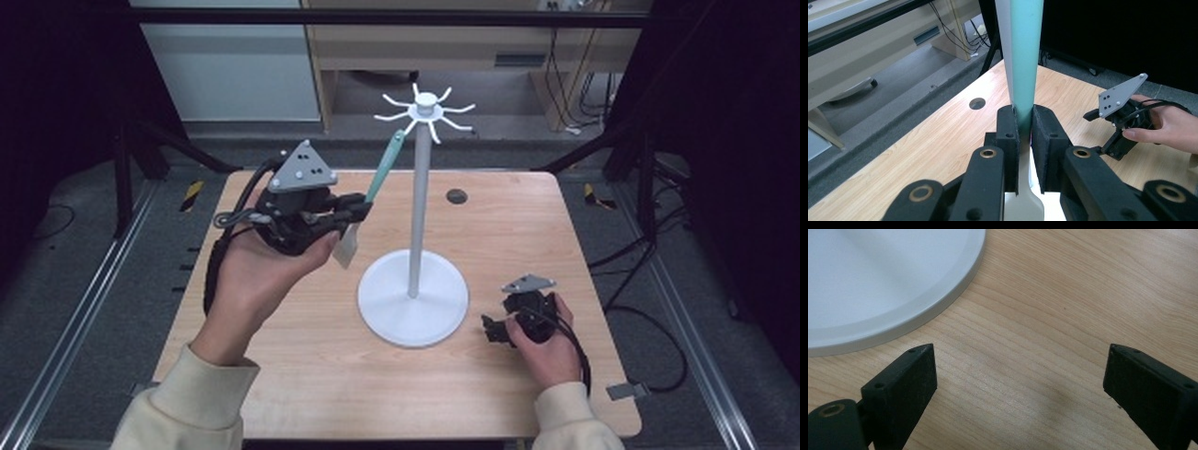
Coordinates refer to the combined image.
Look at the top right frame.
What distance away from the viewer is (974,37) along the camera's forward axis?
6.438 ft

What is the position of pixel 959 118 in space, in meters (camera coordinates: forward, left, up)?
(0.567, 0.124, -0.022)

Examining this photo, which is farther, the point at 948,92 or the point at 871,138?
the point at 948,92

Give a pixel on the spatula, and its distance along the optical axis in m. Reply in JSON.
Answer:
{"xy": [1027, 55], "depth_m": 0.080}

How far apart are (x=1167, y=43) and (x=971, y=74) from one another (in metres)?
1.342

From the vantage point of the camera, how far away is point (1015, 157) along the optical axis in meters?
0.077

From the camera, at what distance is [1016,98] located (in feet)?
0.308

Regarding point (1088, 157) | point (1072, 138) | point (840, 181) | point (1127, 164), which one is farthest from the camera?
point (840, 181)

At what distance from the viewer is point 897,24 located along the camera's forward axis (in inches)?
50.38

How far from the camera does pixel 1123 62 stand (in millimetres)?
1318

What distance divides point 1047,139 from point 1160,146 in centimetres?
48.5

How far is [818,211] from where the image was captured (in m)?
0.435

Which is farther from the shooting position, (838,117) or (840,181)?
(838,117)

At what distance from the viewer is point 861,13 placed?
1127 mm

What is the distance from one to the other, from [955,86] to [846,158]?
895 millimetres

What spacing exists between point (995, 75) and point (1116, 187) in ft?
2.096

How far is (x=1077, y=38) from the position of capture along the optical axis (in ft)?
4.662

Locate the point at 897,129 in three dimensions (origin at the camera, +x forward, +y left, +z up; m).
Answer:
(1.420, 0.753, -0.133)
